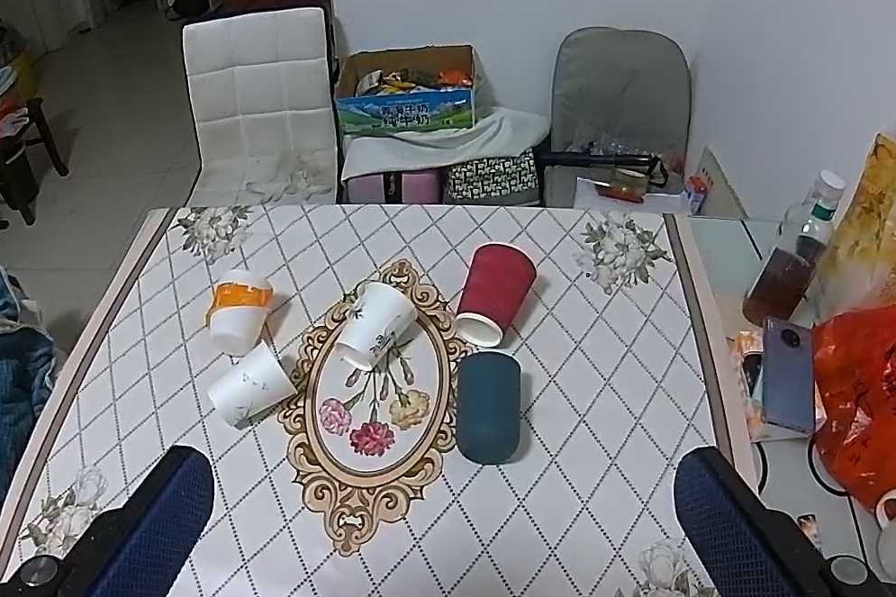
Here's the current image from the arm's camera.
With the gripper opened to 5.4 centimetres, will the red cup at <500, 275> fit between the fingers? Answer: No
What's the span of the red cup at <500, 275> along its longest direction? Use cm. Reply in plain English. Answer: Based on the photo, the length of the red cup at <500, 275> is estimated at 13.1 centimetres.
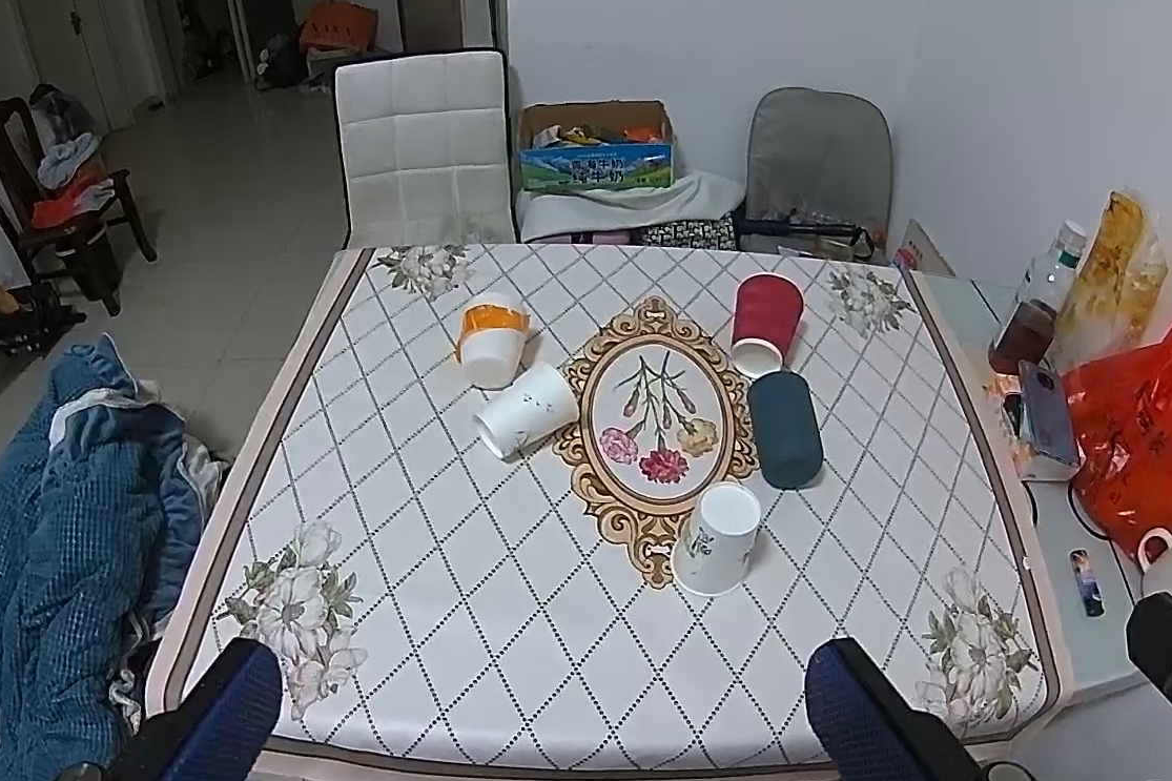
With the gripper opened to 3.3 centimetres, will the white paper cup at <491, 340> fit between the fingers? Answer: No
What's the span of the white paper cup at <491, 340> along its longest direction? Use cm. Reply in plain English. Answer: Based on the photo, the length of the white paper cup at <491, 340> is estimated at 11.0 centimetres.
